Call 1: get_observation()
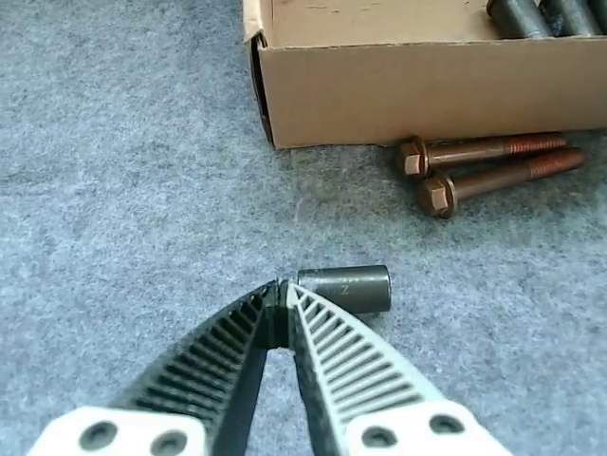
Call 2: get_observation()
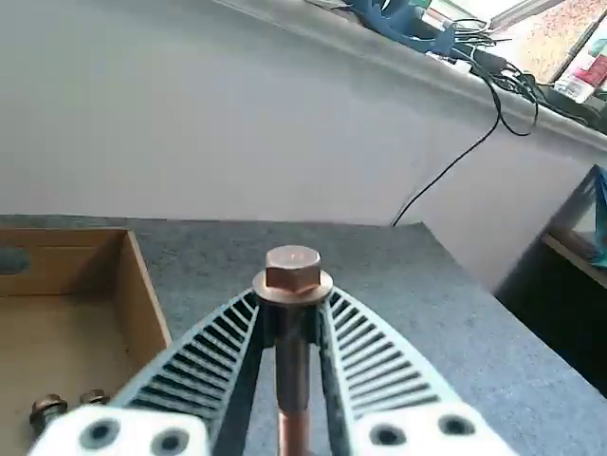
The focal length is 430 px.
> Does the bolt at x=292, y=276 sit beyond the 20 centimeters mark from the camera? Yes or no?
no
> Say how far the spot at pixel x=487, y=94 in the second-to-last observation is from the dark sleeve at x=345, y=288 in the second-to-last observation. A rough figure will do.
9 centimeters
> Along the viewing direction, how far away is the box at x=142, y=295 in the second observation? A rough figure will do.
29 centimeters
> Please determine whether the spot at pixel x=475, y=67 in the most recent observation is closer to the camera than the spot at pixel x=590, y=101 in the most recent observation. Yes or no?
yes
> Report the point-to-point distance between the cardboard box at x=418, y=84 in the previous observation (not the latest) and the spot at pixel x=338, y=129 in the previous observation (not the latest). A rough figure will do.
4 centimeters
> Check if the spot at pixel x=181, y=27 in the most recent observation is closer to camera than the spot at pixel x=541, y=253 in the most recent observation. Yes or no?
yes
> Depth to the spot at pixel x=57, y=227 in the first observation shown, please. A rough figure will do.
19 centimeters
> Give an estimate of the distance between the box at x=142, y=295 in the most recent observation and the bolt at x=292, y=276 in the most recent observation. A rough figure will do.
22 centimeters
